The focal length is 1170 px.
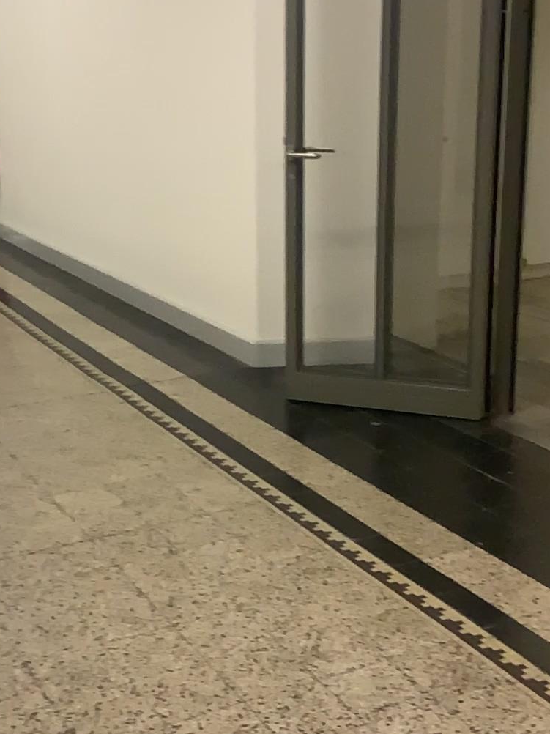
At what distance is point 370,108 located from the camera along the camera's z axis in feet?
14.9

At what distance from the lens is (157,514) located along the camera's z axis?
3778 mm

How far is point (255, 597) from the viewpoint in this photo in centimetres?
326

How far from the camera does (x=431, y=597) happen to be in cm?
327

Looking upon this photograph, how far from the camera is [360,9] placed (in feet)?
14.5

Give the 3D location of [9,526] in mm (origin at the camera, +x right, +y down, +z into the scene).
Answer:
(-841, 502, 3685)

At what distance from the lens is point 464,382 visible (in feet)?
15.9

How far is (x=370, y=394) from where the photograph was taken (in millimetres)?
4911

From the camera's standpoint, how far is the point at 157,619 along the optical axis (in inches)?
123

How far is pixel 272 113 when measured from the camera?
4.64 m
